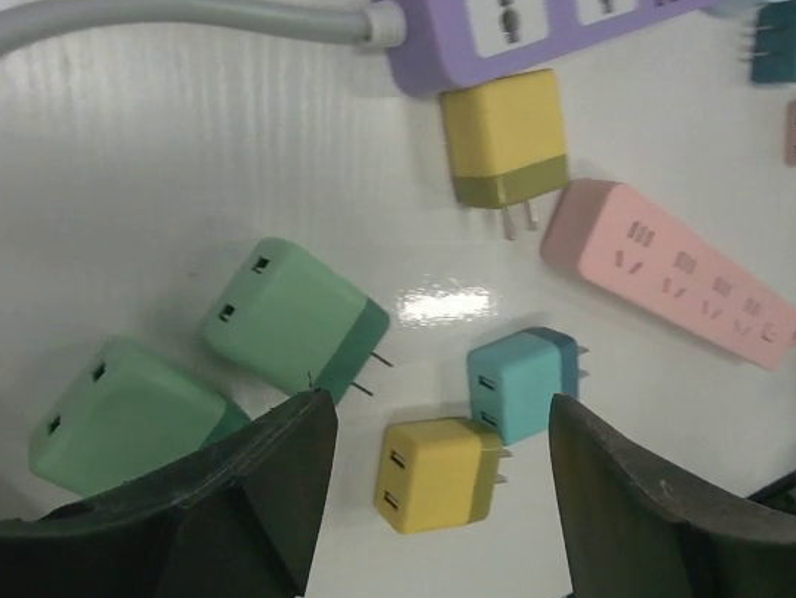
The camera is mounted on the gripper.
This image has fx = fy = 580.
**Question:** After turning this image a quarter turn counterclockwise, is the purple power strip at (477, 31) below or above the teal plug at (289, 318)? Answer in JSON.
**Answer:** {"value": "above"}

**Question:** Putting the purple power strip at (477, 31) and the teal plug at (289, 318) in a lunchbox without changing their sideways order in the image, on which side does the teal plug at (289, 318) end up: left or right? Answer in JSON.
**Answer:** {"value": "left"}

